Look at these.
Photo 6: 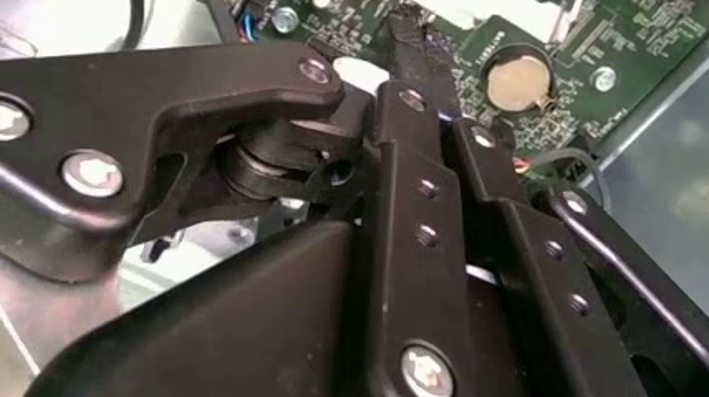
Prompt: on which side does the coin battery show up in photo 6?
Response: right

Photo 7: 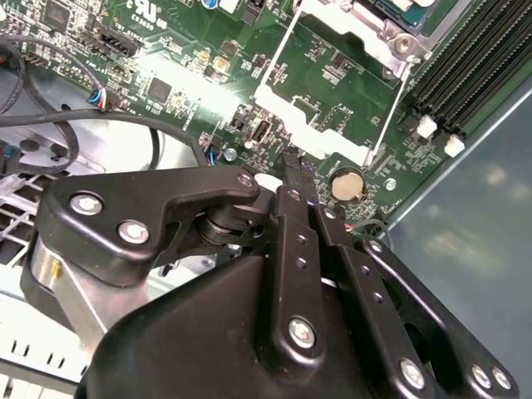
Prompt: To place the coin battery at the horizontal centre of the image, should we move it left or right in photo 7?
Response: left

